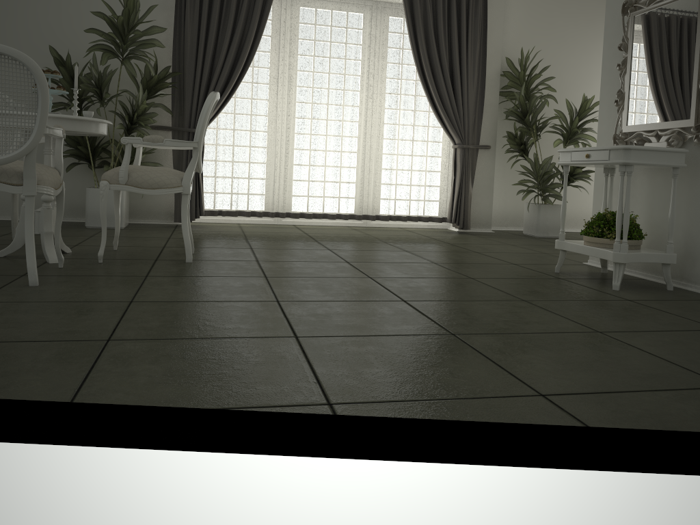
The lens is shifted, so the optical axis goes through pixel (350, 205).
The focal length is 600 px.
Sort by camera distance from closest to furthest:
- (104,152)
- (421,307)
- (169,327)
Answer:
(169,327)
(421,307)
(104,152)

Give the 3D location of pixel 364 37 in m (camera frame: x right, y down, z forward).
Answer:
(0.15, -1.85, 6.66)

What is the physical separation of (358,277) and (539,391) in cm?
178

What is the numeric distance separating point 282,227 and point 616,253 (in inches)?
141

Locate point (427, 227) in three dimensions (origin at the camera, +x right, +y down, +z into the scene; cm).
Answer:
(89, 26, 694)

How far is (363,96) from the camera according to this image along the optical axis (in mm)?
6403

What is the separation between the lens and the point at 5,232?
4.76 meters

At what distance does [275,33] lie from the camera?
614 centimetres

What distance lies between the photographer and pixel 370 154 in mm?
6477

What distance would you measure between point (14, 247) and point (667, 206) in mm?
3919

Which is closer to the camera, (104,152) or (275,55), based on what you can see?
(104,152)

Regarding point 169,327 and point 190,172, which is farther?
point 190,172

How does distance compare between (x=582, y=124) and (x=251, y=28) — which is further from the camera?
(x=582, y=124)

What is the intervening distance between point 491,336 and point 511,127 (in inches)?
209

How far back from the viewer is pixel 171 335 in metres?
2.05

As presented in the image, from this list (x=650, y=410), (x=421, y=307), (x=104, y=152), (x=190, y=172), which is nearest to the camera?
(x=650, y=410)

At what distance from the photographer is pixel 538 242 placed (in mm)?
5904

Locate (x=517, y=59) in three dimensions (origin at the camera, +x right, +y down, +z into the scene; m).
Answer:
(1.98, -1.73, 7.13)

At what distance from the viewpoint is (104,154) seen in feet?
19.3

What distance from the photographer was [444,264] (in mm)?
4079

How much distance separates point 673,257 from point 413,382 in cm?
238

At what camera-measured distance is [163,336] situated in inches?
80.1

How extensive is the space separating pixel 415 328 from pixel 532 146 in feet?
17.8
